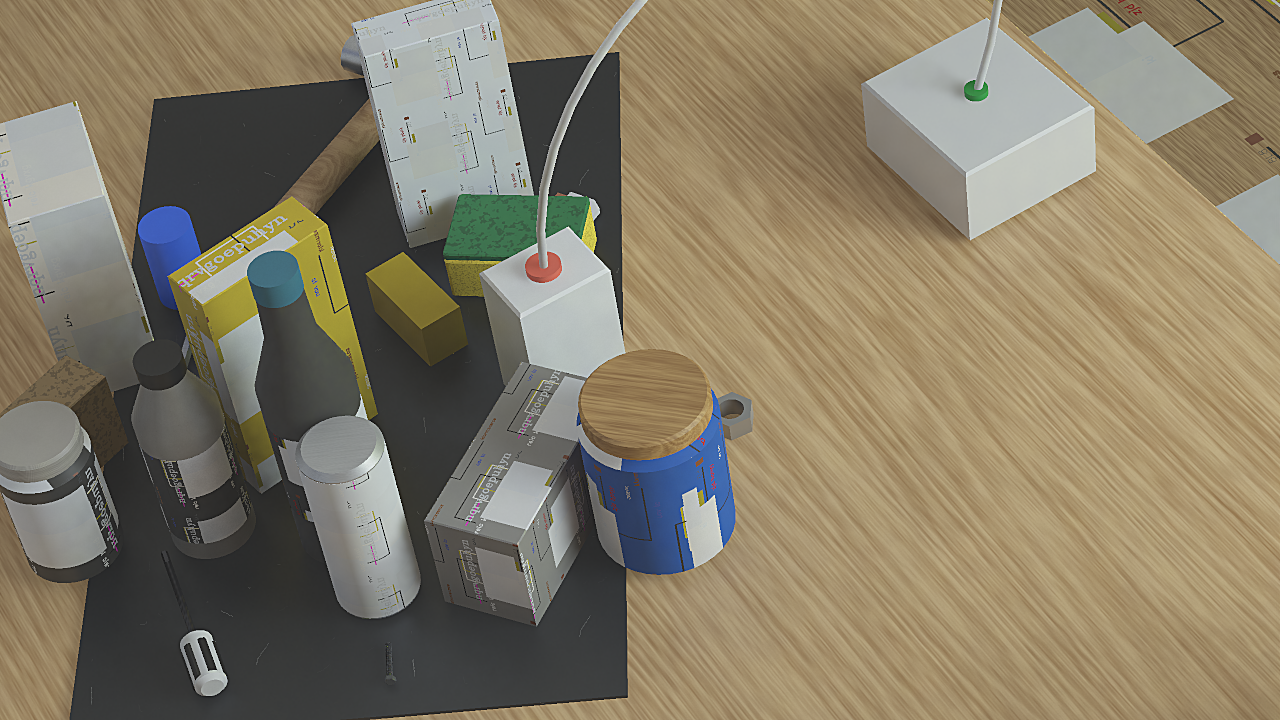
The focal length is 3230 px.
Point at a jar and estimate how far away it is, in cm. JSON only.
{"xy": [57, 493], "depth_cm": 195.6}
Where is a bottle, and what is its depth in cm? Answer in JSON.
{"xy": [189, 455], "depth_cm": 195.2}
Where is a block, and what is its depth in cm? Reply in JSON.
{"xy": [417, 309], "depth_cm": 210.0}
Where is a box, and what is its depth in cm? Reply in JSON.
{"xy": [71, 243], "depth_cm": 203.5}
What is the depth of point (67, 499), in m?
1.963
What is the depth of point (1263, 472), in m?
1.967
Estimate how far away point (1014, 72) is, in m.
2.149
